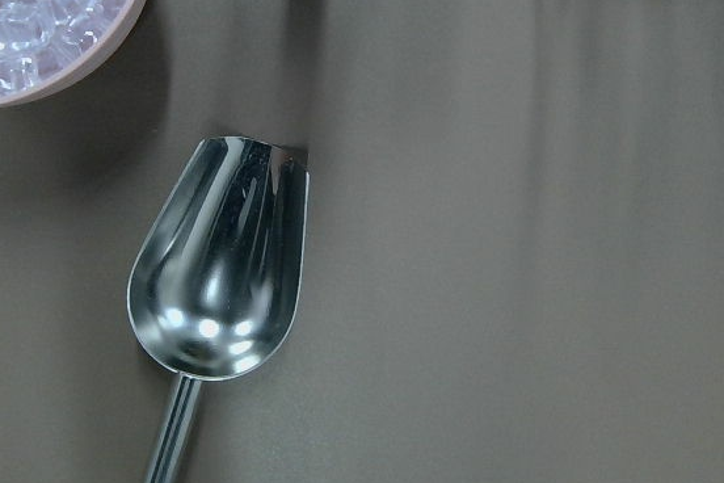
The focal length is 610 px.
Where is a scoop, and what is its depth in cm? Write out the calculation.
Pixel: (223, 263)
Edges: (133, 329), (282, 342)
Apparent size = √((282 - 133)² + (342 - 329)²) = 150 px
Real size ≈ 8.4 cm
Distance from the camera = focal length · real size / apparent size = 610 · 8.4 / 150 = 34.2 cm
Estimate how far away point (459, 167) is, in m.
0.374
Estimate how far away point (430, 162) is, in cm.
37.4
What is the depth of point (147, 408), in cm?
36.9
